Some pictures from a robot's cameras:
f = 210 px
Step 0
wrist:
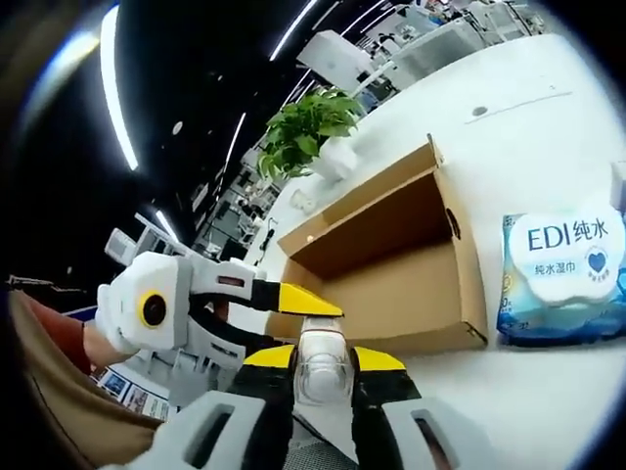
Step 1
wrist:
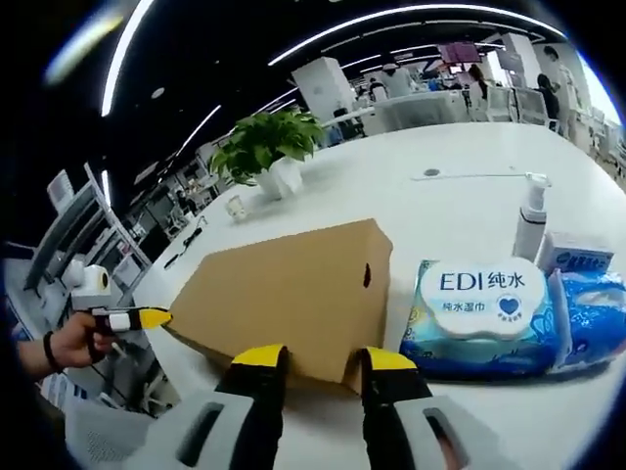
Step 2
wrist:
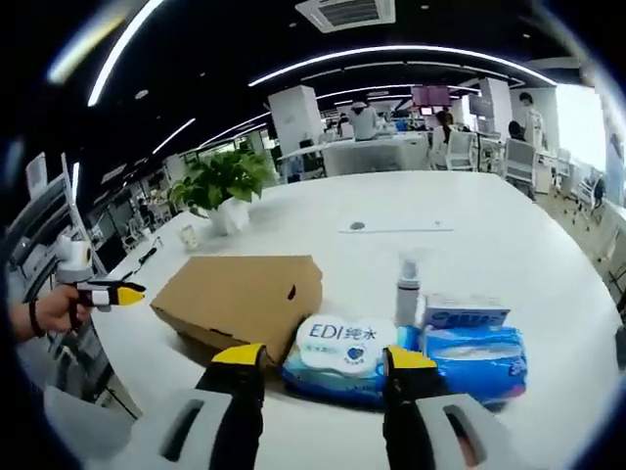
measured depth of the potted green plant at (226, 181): 60 cm.
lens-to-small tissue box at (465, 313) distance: 19 cm.
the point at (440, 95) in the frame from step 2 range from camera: 205 cm.
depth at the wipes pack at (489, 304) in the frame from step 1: 11 cm.
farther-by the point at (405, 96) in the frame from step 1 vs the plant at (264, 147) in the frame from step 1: 24 cm.
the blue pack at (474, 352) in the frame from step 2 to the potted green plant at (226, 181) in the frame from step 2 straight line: 73 cm.
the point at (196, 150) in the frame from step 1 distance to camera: 487 cm.
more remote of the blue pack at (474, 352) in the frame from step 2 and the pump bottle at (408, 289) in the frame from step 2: The pump bottle.
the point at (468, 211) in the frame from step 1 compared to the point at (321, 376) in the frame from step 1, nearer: The point at (321, 376) in the frame from step 1.
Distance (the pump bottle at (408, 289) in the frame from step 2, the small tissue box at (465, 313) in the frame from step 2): 8 cm.
